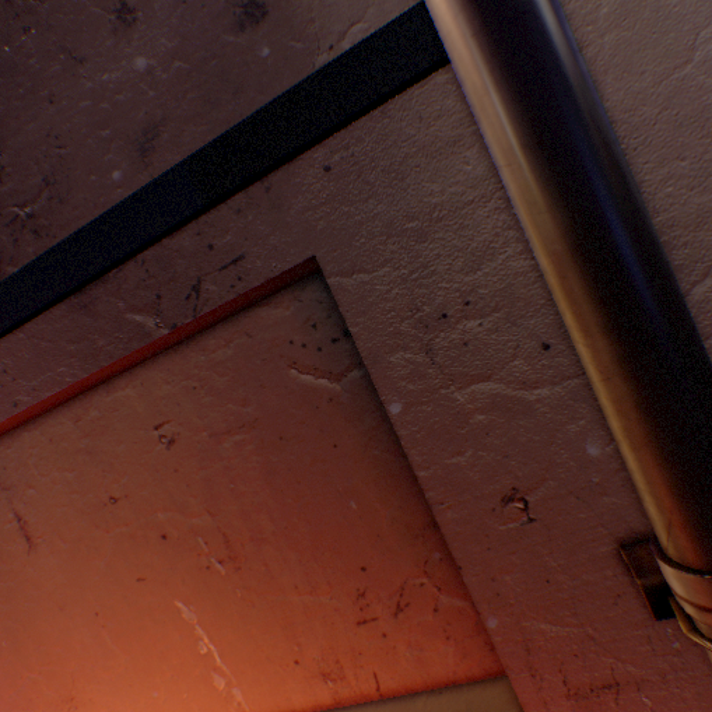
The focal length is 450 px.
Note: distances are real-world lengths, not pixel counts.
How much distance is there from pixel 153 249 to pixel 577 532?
1513 mm

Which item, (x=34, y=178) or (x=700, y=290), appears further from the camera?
(x=34, y=178)

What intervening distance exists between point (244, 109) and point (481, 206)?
727mm

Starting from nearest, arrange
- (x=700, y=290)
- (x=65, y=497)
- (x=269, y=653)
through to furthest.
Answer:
(x=700, y=290), (x=269, y=653), (x=65, y=497)

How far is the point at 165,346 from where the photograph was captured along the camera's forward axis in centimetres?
168

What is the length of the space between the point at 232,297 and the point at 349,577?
1169 mm

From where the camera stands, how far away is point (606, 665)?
4.16 ft

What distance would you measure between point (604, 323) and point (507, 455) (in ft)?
1.81

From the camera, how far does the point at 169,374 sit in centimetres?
182

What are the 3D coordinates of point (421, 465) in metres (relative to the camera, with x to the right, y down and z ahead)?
(0.20, 0.32, 1.31)

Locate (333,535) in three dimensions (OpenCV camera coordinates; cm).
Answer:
(-9, 70, 175)

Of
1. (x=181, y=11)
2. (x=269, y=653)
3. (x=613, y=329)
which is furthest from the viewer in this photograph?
(x=269, y=653)

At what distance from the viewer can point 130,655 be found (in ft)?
6.96

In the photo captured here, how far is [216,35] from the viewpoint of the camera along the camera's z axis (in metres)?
1.27

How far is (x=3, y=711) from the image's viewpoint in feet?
7.95

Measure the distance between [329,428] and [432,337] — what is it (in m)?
0.62

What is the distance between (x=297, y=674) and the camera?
1.90 meters

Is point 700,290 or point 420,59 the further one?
point 420,59

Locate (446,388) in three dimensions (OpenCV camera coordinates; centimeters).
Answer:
(26, 9, 126)

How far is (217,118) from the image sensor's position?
1.30 m

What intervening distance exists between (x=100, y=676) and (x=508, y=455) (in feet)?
7.58

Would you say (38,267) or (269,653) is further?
(269,653)

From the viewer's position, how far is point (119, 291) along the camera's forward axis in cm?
148
